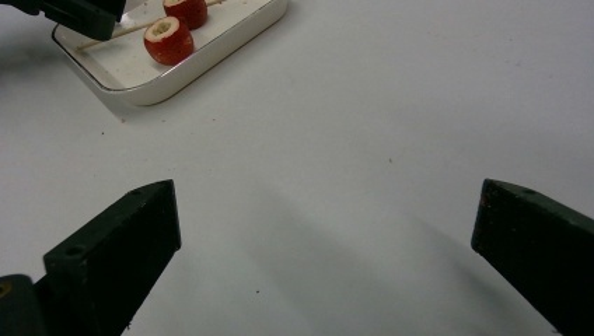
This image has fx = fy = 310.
- How much farther from the viewer is point (427, 28) than point (479, 289), in centimeters?
- 8.3 cm
- Distance of point (390, 86) from camera < 7 cm? Reply YES or NO.
- NO
- Quick one: point (150, 128) nearer the lens than point (255, 298)? Reply YES or NO.
- NO
- Of point (289, 21) and point (236, 289), which is a longer way from the camera?
- point (289, 21)
- I want to know how far point (150, 128) is from point (479, 289). In centimeters, please.
- 17.7 cm
- Estimate how far point (255, 298) lies from point (427, 28) in the physical scene. In centimeters, please.
- 17.8 cm
